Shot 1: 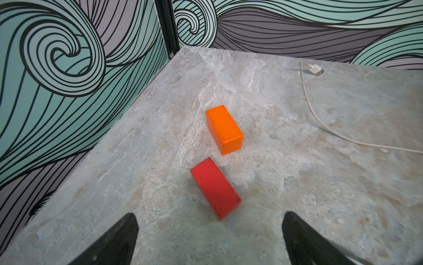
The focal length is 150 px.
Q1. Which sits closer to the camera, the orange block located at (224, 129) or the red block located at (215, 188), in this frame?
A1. the red block

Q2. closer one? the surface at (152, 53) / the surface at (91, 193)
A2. the surface at (91, 193)

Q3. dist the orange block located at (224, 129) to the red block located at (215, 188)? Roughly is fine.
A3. approx. 68 mm

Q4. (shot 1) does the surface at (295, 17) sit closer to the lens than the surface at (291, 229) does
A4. no

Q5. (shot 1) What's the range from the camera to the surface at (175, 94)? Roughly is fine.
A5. approx. 292 mm

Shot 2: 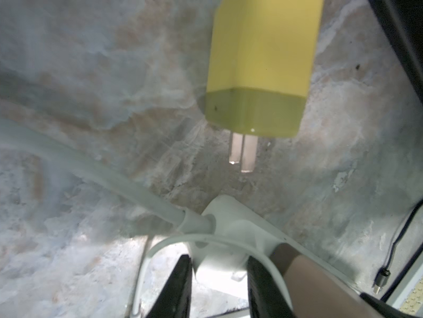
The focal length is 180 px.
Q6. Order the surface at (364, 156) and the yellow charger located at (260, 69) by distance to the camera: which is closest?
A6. the yellow charger located at (260, 69)

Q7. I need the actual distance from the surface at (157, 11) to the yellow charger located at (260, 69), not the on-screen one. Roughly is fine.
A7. approx. 52 mm

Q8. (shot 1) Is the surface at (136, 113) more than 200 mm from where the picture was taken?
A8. yes

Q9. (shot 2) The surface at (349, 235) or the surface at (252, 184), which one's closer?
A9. the surface at (252, 184)

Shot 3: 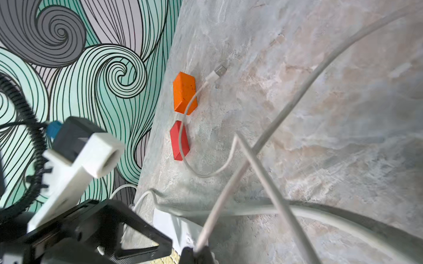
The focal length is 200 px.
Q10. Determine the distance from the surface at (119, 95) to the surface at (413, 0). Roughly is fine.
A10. approx. 516 mm

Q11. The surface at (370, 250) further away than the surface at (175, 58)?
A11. no

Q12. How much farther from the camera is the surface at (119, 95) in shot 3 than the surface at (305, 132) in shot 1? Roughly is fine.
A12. 284 mm

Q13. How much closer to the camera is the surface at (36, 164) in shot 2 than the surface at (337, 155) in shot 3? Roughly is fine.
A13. 67 mm

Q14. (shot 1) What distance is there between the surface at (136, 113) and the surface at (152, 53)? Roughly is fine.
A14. approx. 184 mm

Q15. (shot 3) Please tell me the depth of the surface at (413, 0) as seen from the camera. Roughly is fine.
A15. approx. 131 mm

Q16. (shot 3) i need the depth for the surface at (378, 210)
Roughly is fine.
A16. approx. 122 mm

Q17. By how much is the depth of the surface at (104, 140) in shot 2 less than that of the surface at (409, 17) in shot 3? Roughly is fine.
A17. 49 mm

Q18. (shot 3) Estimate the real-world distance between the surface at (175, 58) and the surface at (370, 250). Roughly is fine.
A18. approx. 429 mm

